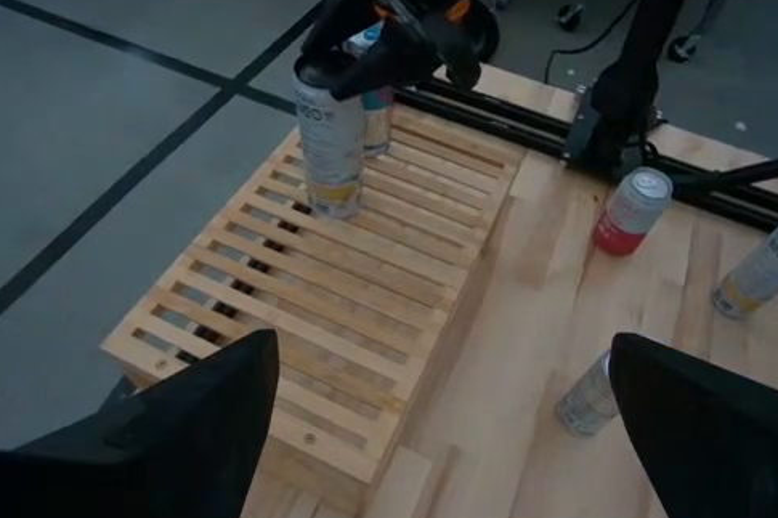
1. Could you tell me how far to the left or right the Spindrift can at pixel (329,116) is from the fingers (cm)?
The side-to-side move that centers the gripper on the Spindrift can at pixel (329,116) is 7.8cm left.
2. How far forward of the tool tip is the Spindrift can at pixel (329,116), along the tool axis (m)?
The gripper's remaining advance to be level with the Spindrift can at pixel (329,116) is 0.355m.
